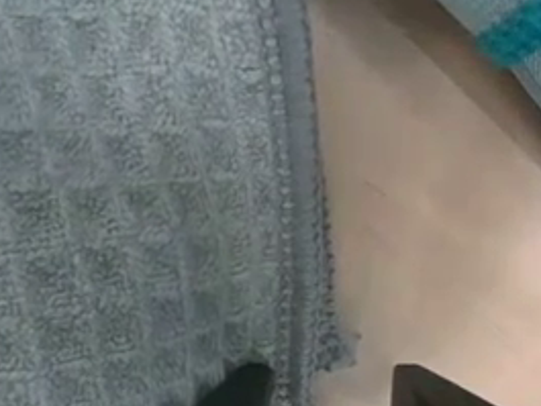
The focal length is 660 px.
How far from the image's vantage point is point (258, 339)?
101 millimetres

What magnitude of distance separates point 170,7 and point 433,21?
36 millimetres

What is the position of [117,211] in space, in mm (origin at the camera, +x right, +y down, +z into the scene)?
(-21, 1, 92)

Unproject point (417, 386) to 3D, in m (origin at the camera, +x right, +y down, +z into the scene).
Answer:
(0.021, 0.026, 0.091)

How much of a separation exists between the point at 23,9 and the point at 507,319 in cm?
8.4

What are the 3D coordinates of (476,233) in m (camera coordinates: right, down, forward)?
(0.032, 0.005, 0.102)

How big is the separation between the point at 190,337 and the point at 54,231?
0.083 ft

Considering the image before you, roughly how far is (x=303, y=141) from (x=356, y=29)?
0.017m

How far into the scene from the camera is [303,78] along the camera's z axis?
9.3 centimetres

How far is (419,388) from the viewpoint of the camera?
9.0cm

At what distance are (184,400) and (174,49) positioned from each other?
51mm

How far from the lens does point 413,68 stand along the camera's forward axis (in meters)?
0.095

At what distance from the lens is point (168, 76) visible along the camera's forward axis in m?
0.092

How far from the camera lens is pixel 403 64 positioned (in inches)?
3.73

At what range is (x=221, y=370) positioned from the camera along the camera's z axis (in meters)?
0.101

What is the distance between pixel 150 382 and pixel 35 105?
0.042m

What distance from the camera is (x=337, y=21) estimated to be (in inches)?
3.64

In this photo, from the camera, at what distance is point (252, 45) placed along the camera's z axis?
92 millimetres
